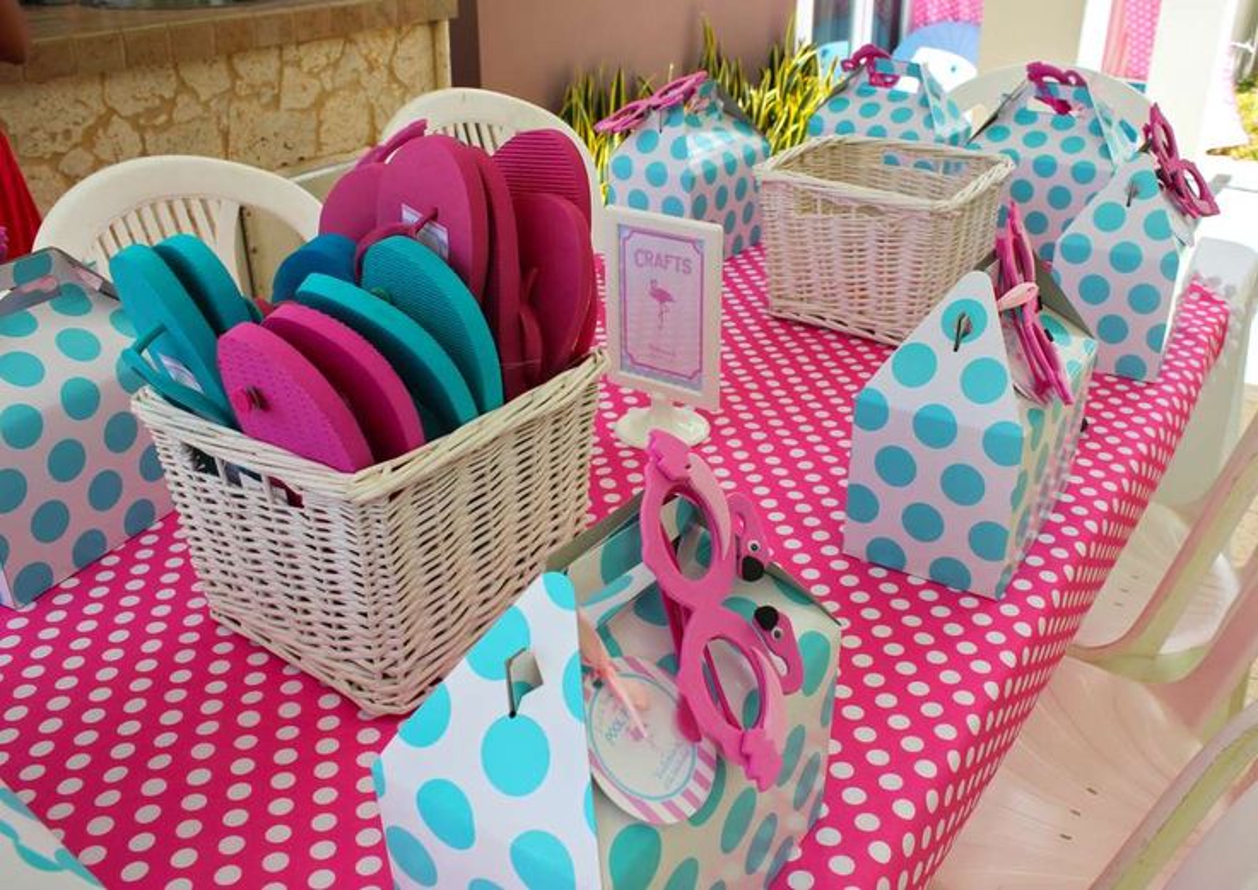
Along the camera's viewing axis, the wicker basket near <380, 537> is 1.3 m out.
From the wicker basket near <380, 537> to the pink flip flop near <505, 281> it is 0.2 m.
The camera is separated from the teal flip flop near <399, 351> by 1.3 m.
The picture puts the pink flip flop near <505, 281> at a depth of 1.4 m.
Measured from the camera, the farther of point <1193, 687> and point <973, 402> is point <1193, 687>.
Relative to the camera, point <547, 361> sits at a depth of 1.4 m.
